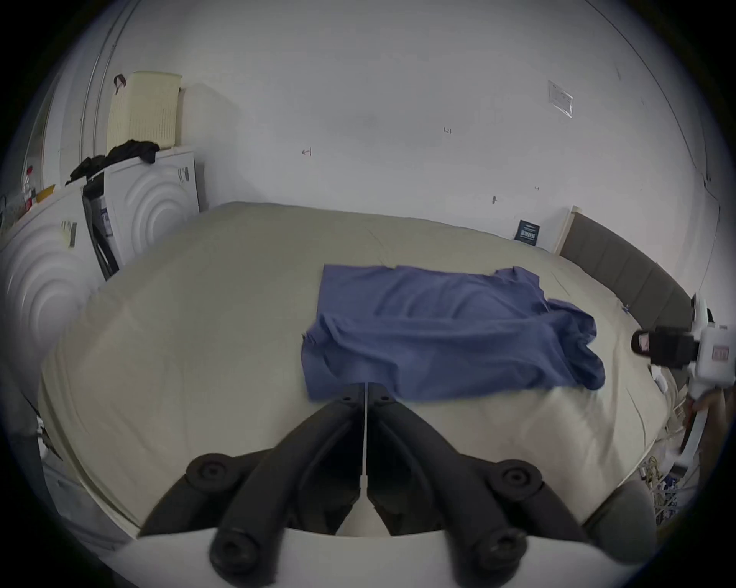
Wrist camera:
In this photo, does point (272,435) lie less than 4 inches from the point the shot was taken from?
No.
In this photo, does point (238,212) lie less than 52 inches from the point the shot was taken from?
Yes.
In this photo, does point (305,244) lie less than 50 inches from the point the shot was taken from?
Yes.
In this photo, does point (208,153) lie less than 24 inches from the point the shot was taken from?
No.
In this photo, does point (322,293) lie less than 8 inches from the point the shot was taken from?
No.
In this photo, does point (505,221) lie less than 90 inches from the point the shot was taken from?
Yes.
